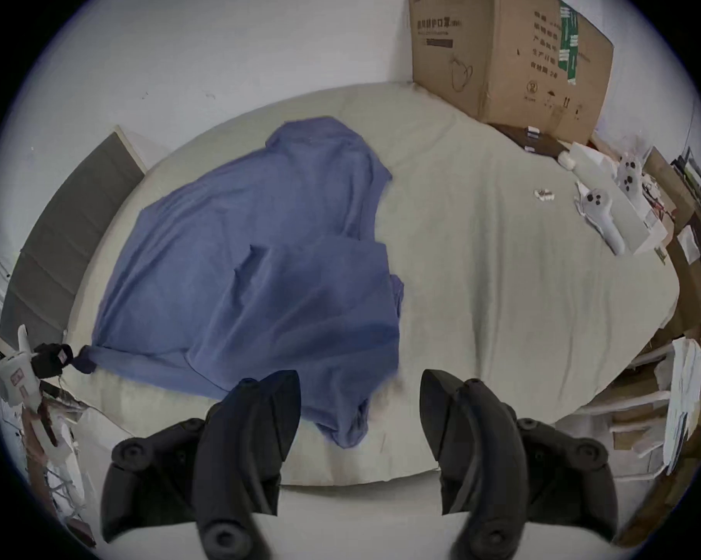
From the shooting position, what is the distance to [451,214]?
24.5cm

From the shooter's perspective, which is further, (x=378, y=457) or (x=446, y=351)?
(x=446, y=351)

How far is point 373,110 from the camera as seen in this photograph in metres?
0.469

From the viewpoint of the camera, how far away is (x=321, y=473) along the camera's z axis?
0.436ft

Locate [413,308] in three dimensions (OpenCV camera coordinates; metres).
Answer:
(0.057, 0.026, 0.194)

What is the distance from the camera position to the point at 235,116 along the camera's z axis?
2.494 feet

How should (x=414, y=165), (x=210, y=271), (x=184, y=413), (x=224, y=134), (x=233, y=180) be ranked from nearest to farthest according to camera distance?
(x=184, y=413) < (x=210, y=271) < (x=414, y=165) < (x=233, y=180) < (x=224, y=134)

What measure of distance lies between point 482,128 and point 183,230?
68.4 centimetres

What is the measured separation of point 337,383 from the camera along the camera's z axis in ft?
0.535

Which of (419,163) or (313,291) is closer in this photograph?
(313,291)

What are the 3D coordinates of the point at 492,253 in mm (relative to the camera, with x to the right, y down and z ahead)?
(157, -30, 210)

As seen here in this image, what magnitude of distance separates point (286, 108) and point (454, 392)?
2.995ft

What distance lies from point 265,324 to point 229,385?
0.072 m

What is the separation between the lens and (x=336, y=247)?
0.218 metres

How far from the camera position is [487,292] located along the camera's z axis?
7.43 inches

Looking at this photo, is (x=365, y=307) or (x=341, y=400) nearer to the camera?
(x=341, y=400)

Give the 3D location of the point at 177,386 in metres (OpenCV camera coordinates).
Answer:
(-0.196, 0.118, 0.177)

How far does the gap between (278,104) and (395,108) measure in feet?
1.811

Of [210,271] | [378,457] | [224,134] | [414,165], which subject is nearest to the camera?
[378,457]

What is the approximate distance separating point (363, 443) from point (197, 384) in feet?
0.580

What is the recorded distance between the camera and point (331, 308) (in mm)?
191

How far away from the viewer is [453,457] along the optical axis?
6.0 centimetres

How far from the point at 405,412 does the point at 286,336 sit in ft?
0.393
